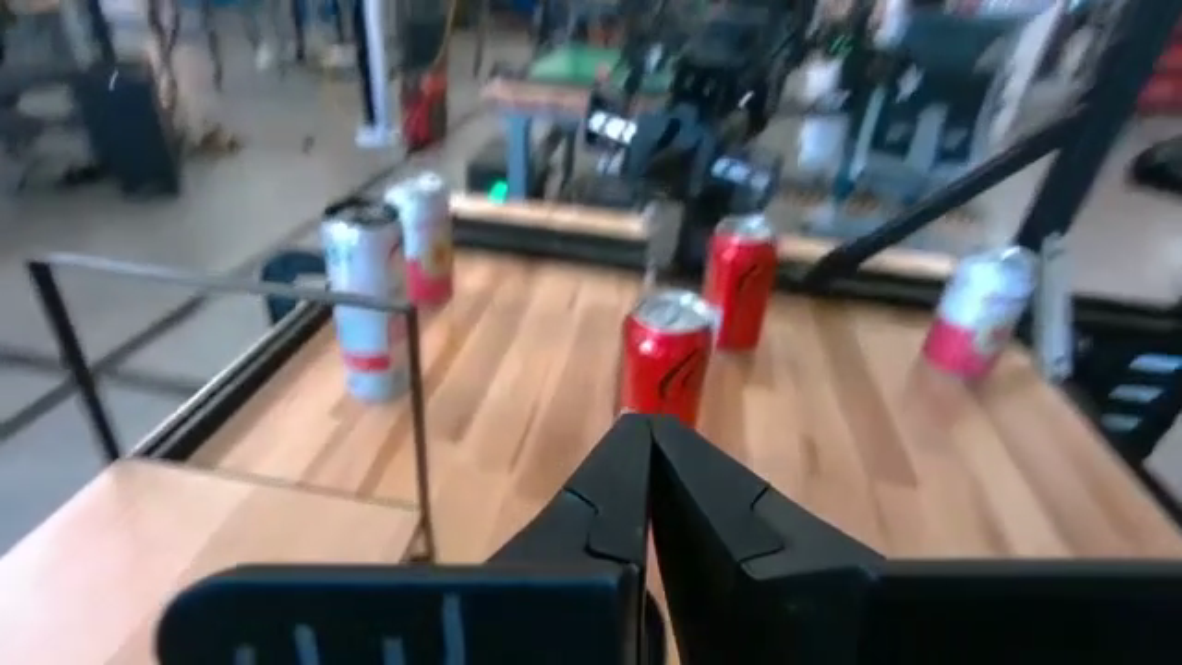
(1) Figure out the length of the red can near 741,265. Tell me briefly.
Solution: About 127 mm, I think.
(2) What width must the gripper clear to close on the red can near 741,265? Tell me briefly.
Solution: Close to 63 mm.
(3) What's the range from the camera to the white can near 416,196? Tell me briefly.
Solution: Close to 576 mm.
